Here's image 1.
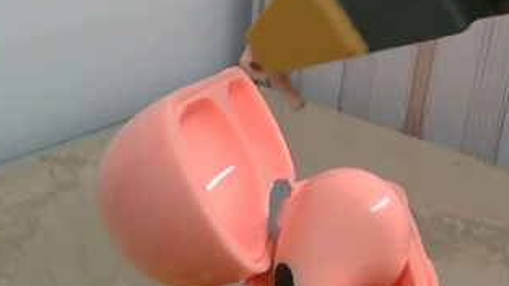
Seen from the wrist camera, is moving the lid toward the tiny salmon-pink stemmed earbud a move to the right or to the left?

right

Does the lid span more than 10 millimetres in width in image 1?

yes

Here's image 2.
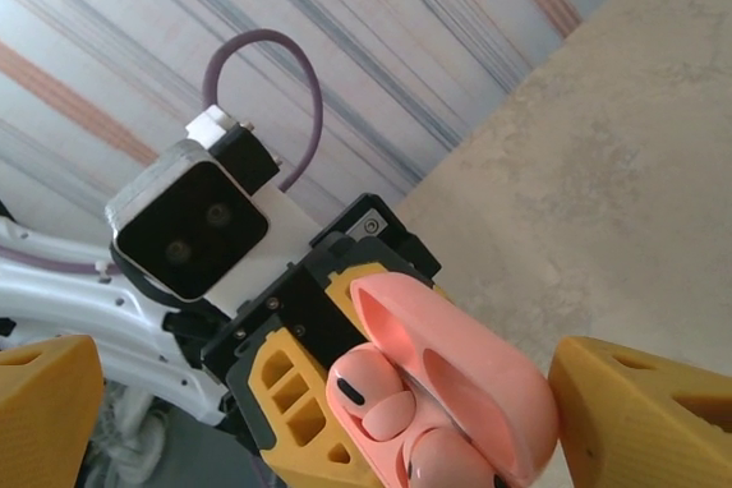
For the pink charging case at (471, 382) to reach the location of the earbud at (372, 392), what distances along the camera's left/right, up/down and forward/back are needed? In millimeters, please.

16 millimetres to the left; 10 millimetres down; 20 millimetres forward

